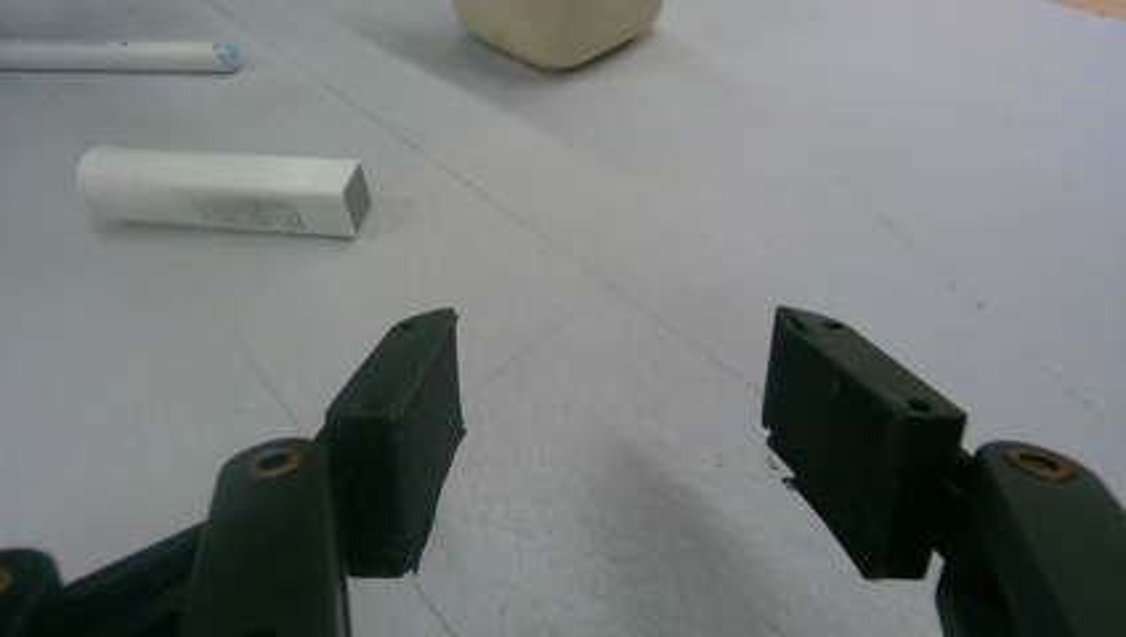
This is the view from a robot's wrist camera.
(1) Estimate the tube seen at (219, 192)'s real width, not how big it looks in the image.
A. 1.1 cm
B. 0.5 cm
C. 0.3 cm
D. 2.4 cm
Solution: D
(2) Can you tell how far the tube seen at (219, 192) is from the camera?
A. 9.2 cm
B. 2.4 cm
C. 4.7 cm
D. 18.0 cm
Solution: D
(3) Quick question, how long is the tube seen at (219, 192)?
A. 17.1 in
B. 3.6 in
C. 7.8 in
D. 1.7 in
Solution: B
